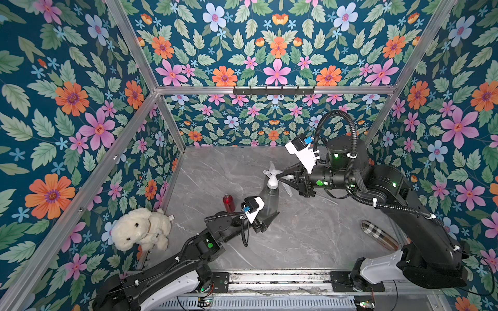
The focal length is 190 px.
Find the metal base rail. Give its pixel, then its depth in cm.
(222, 281), 75.2 cm
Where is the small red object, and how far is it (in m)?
(228, 199), 0.880 m
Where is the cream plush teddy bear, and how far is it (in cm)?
(148, 230), 77.0 cm
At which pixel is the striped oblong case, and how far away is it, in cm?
(368, 227), 86.1 cm
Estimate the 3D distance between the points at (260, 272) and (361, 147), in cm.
66.8
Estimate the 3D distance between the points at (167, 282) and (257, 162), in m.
0.762
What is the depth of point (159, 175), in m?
1.037
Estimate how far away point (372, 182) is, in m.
0.375
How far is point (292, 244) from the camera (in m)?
0.852
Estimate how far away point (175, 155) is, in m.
1.209
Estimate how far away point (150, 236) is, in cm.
78.9
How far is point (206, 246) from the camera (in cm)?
56.5
